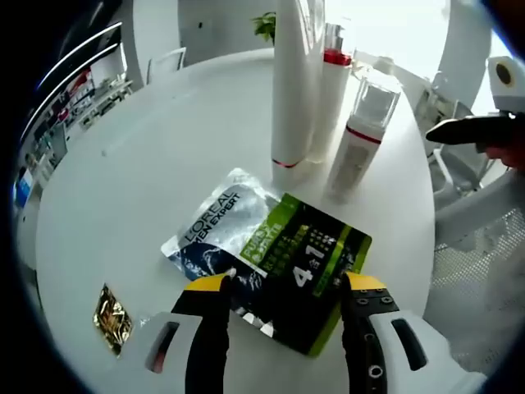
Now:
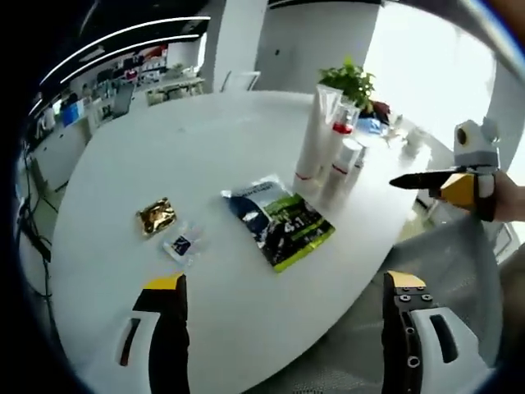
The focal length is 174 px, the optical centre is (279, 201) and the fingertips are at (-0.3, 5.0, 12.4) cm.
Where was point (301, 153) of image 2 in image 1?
[273, 122]
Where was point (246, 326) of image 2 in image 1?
out of view
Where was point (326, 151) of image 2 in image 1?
[318, 105]
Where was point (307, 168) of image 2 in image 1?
[292, 149]
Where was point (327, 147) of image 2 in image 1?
[319, 97]
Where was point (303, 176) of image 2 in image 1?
[289, 163]
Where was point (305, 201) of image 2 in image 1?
[305, 204]
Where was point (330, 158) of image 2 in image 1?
[327, 113]
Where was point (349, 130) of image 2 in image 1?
[347, 57]
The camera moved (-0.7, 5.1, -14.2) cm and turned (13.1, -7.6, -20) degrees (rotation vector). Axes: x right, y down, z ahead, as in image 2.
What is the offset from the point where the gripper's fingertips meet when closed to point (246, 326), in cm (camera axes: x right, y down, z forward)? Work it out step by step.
Same point in image 1: out of view, so can't triangulate
Depth by eye ≈ 14.8 cm
Right of the camera ≈ -3.5 cm
Down from the camera ≈ 13.3 cm
From the fingertips = (right, down, depth) − fingertips = (-3.5, 13.3, 14.8) − (-0.3, 5.0, 12.4) = (-3.2, 8.3, 2.4) cm
If I closed now, would that point be between the fingertips? no
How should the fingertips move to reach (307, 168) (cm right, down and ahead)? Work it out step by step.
Same point in image 1: (292, 149)
Lens distortion: small
With the camera's turn undone = (292, 149) rotated by (-13.1, 7.6, 20) degrees = (324, 200)
Parallax in y = 200 − 168 = 32 px
Pixels from centre = 200 − 201 = -1 px
Depth = (focal length × move down − pixels from centre × move ahead) / parallax = (174 × 5.1 − (-1) × (-14.2)) / 32 = (887.4 − 14.2) / 32 = 873.2 / 32 = 27.3 cm
Right of the camera ≈ 4.5 cm
Down from the camera ≈ -5.3 cm
From the fingertips = (right, down, depth) − fingertips = (4.5, -5.3, 27.3) − (-0.3, 5.0, 12.4) = (4.8, -10.3, 14.9) cm
If I closed now, would that point be between the fingertips? no
